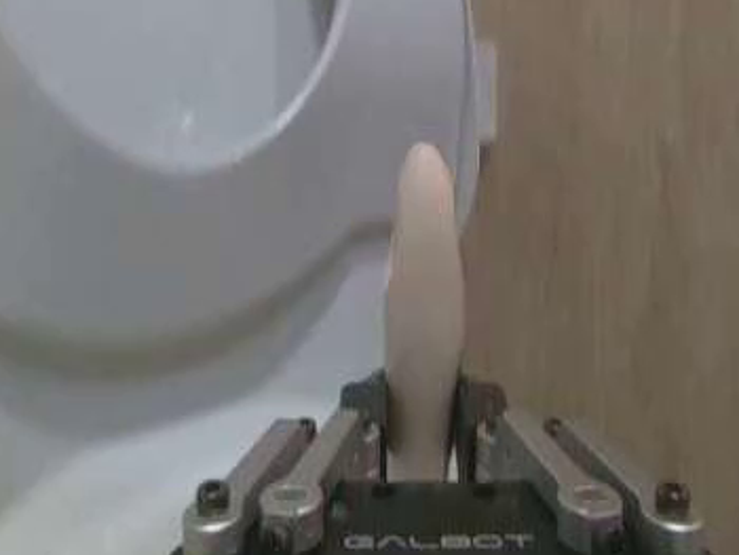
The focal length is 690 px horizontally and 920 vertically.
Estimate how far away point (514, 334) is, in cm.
83.1
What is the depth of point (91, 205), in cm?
29.8
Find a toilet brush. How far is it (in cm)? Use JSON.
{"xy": [423, 309], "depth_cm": 17.7}
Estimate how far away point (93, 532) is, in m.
0.30
